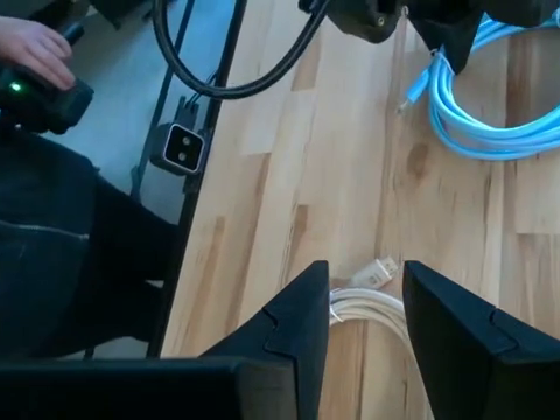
side shift to align with the plug @ [378, 273] = Right 2.2 cm.
fingertips to the plug @ [378, 273] along approach axis = 15.6 cm.
